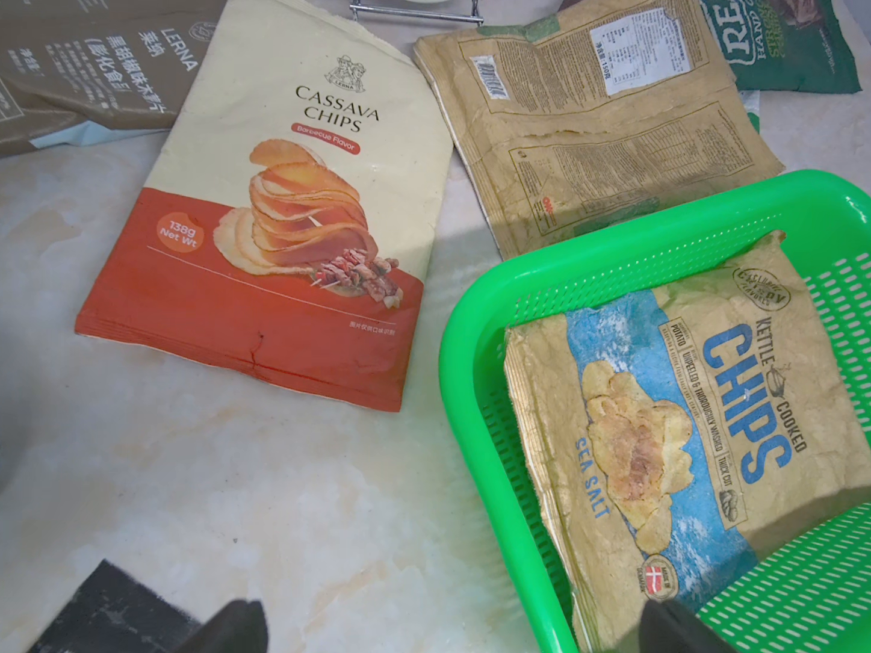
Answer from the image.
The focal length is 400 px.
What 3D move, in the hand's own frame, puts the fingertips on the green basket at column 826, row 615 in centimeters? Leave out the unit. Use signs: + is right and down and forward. [23, 13, 9]
